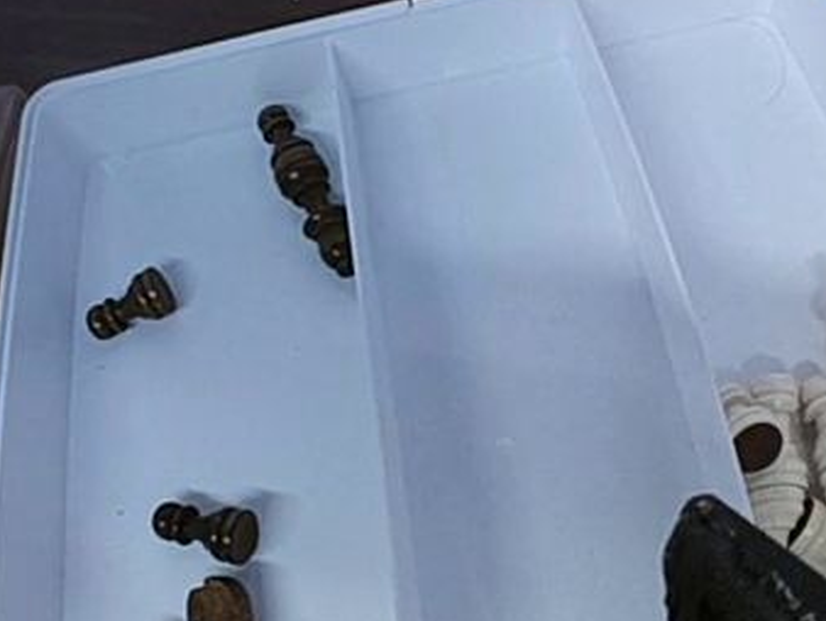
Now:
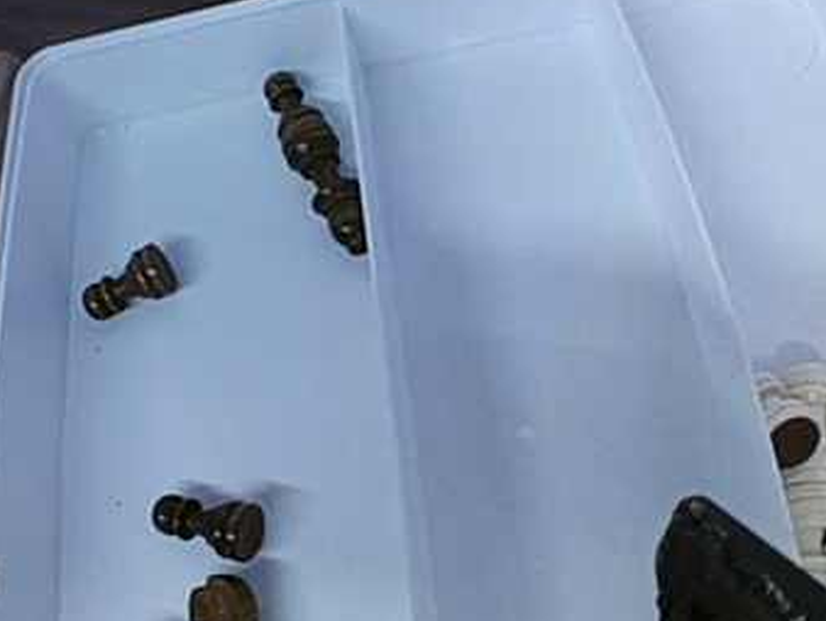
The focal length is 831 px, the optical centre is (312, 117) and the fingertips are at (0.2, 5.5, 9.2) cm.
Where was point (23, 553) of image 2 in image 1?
[30, 558]
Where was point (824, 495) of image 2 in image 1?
[789, 497]
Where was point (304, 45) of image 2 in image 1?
[295, 79]
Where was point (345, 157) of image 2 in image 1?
[334, 185]
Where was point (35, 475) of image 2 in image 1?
[41, 485]
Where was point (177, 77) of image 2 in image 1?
[175, 110]
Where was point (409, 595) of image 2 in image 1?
[394, 596]
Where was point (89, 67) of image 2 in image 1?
[92, 101]
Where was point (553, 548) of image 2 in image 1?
[533, 552]
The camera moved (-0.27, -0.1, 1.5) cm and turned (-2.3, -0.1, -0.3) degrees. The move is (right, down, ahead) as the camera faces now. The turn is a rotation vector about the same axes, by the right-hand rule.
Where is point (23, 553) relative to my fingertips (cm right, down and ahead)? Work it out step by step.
Same point in image 1: (30, 558)
Lens distortion: large, but it has little effect on this depth
Corrected for the turn = (30, 558) rotated by (2.3, 0.1, 0.3) degrees = (35, 514)
Parallax in y = 514 - 553 = -39 px
Pixels from centre = 514 - 117 = 397 px
Depth = (focal length · move down - pixels from centre · move ahead) / parallax = (831 · (-0.1) - 397 · 1.5) / (-39) = (-83.1 - 595.5) / (-39) = -678.6 / (-39) = 17.4 cm
Right of the camera ≈ -7.0 cm
Down from the camera ≈ 10.6 cm
Offset = (right, down, depth) - fingertips = (-7.0, 10.6, 17.4) - (0.2, 5.5, 9.2) = (-7.2, 5.1, 8.2) cm
Between the fingers? no
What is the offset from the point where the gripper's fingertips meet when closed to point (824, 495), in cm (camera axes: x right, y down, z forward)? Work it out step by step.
Same point in image 1: (789, 497)
Lens distortion: too large to triangulate
Depth by eye ≈ 15.1 cm
Right of the camera ≈ 11.7 cm
Down from the camera ≈ 8.6 cm
Offset = (right, down, depth) - fingertips = (11.7, 8.6, 15.1) - (0.2, 5.5, 9.2) = (11.5, 3.1, 5.9) cm
Between the fingers? no
